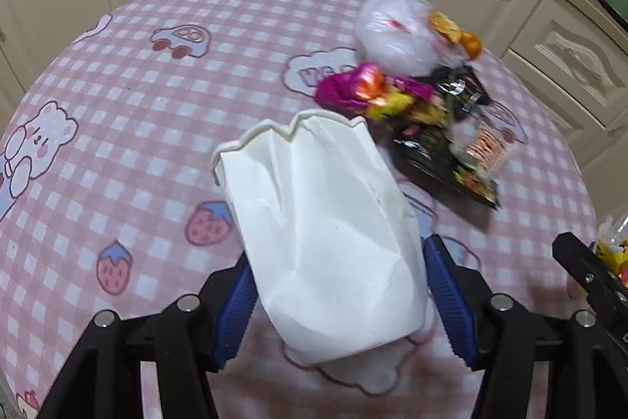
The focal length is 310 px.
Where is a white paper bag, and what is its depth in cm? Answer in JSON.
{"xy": [325, 221], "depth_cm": 10.2}
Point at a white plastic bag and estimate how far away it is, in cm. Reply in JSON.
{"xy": [397, 37], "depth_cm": 21.8}
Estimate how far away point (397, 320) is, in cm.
9.0
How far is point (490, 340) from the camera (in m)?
0.062
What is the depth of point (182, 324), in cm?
6.3
